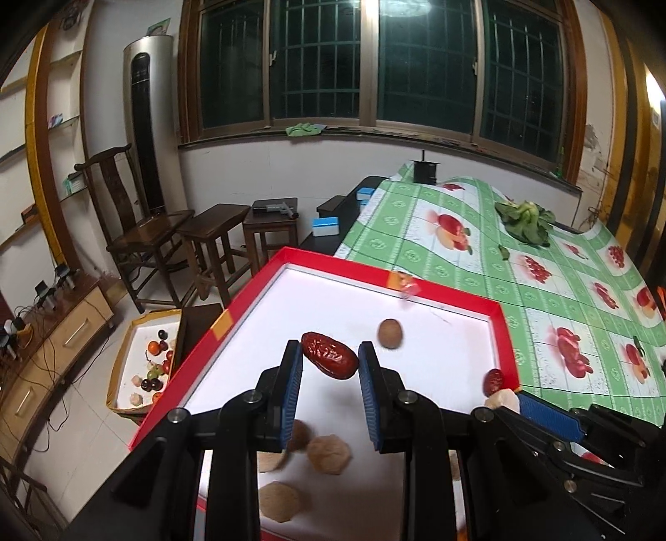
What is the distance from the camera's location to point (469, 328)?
241mm

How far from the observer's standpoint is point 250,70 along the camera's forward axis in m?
1.177

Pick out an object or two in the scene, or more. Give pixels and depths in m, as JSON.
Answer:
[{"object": "red date", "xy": [329, 360], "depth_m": 0.119}, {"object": "red-rimmed white tray", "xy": [450, 301], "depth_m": 0.256}]

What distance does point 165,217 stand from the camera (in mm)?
1256

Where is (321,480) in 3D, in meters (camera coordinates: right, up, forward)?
(-0.006, -0.126, 0.128)

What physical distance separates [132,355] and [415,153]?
4.757 ft

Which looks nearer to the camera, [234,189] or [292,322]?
[292,322]

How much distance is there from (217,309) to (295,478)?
61.0 centimetres

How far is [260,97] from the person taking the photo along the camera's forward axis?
1.279m

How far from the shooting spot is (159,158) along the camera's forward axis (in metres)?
1.167

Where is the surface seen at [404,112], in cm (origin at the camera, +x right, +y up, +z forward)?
(41.7, 95.4, 117.7)

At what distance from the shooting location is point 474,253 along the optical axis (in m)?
0.373

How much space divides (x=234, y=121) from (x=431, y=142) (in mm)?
1260

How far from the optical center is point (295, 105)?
53.05 inches

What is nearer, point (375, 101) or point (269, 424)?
point (269, 424)

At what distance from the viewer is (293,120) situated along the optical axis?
1.343 m

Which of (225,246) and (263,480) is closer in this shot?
(263,480)

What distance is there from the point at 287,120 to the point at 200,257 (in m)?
0.990
